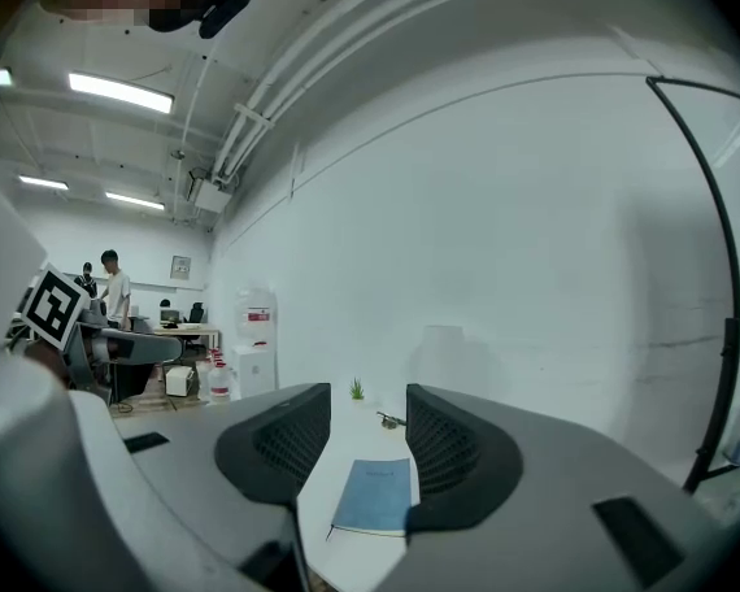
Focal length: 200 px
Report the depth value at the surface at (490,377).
From the viewpoint of this photo, the surface at (490,377) is 55.9 cm away.

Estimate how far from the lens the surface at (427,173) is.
The camera is separated from the surface at (427,173) by 74.8 cm.

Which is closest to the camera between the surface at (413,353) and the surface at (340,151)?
Between the surface at (340,151) and the surface at (413,353), the nearer to the camera turns out to be the surface at (413,353).

